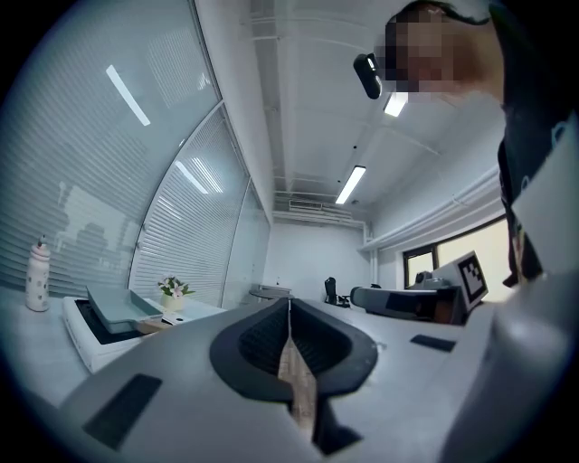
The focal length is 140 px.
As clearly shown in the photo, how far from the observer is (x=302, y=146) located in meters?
2.533

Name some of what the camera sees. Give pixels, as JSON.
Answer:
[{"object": "pan", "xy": [117, 307]}]

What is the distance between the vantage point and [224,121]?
3.438 feet

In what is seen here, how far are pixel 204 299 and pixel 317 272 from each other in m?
3.161

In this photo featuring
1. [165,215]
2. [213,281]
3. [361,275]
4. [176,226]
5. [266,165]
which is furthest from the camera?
[361,275]

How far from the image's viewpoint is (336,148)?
8.013 feet

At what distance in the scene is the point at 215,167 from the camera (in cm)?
108.8

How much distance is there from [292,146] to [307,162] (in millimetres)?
575

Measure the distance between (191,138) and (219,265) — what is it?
3.884 feet

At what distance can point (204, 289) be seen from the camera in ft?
3.493

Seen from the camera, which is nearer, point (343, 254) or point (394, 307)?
point (394, 307)

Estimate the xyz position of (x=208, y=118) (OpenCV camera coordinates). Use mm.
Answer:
(-638, -882, 790)

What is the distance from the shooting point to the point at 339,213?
3.954m

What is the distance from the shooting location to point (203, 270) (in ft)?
3.439

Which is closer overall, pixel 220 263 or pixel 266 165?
pixel 220 263

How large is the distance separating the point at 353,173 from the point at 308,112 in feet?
4.254

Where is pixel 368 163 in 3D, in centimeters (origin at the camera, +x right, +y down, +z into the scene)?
(165.1, -141.3, 246.2)

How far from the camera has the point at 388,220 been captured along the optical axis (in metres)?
3.120
